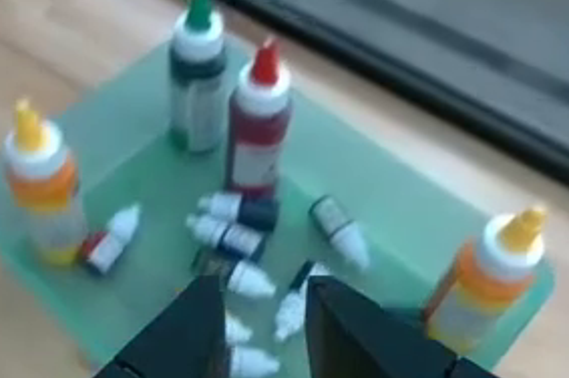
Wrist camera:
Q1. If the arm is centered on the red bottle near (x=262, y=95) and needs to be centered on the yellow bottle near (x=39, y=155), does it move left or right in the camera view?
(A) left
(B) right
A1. A

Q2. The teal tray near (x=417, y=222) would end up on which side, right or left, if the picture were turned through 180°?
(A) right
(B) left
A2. B

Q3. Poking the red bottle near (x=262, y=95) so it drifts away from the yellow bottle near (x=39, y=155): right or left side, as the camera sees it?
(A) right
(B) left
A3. B

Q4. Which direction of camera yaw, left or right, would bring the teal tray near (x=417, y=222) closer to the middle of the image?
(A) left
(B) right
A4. B

